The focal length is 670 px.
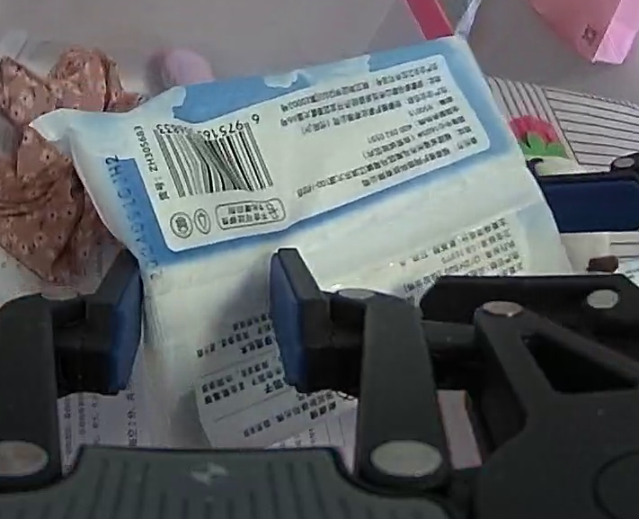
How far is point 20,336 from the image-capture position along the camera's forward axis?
0.089m

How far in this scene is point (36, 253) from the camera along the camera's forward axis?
0.838 feet

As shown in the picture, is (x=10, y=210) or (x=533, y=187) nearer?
(x=533, y=187)

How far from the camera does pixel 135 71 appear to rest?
0.321 metres

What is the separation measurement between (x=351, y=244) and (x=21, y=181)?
0.145 m

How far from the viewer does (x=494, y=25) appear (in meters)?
1.259

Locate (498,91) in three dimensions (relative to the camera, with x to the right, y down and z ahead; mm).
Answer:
(138, -121, 484)

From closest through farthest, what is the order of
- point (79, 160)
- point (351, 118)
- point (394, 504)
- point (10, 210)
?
point (394, 504) < point (79, 160) < point (351, 118) < point (10, 210)

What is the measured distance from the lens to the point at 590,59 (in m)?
0.966

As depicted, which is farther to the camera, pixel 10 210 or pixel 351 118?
pixel 10 210

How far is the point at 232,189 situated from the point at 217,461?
4.36 inches

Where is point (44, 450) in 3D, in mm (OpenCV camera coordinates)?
(-27, 21, 63)

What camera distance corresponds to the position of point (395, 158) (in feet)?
0.615

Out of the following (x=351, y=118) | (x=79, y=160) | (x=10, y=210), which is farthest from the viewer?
(x=10, y=210)

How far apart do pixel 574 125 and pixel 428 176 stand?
371 millimetres

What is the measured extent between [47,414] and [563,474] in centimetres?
5.6

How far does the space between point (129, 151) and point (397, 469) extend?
11.4 cm

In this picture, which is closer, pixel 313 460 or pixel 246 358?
pixel 313 460

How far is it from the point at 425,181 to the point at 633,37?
0.956 m

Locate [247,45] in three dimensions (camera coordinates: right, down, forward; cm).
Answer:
(-3.6, -10.9, 33.0)

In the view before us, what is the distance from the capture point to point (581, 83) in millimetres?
1081

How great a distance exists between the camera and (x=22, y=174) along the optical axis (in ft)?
0.802

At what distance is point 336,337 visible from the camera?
115mm
